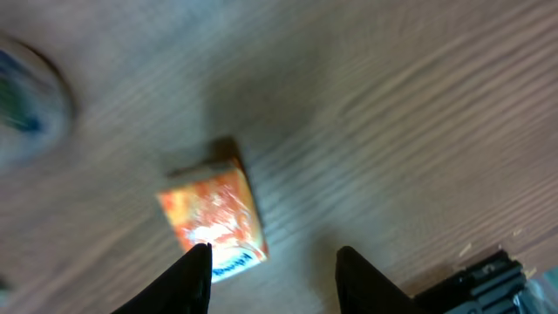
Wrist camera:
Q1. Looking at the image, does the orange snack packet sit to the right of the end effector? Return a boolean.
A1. False

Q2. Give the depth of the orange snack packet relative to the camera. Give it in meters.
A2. About 0.173m

